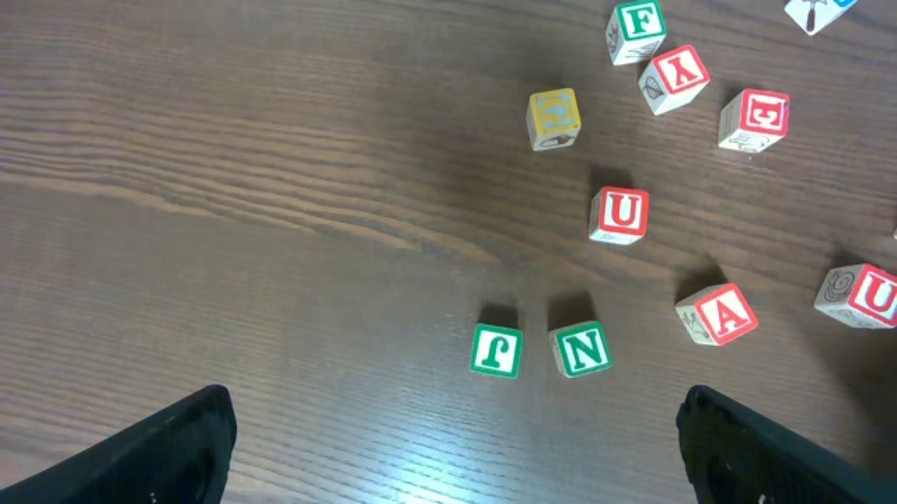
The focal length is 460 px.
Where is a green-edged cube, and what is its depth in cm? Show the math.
Position in the image: (496, 340)
Edge pixels: (472, 347), (521, 355)
Span in pixels = sqrt((521 - 472)**2 + (355 - 347)**2) = 50 px
Real span ~ 3.1 cm
Depth = focal length * real span / span in pixels = 460 * 3.1 / 50 = 28.5 cm
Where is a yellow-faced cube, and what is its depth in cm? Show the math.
Position in the image: (552, 112)
Edge pixels: (548, 91), (558, 146)
Span in pixels = sqrt((558 - 548)**2 + (146 - 91)**2) = 56 px
Real span ~ 3.8 cm
Depth = focal length * real span / span in pixels = 460 * 3.8 / 56 = 31.2 cm
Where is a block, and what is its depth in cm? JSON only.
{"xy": [858, 291], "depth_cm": 27.7}
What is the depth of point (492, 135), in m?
0.34
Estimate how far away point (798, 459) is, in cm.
6.4
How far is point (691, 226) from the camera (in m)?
0.32
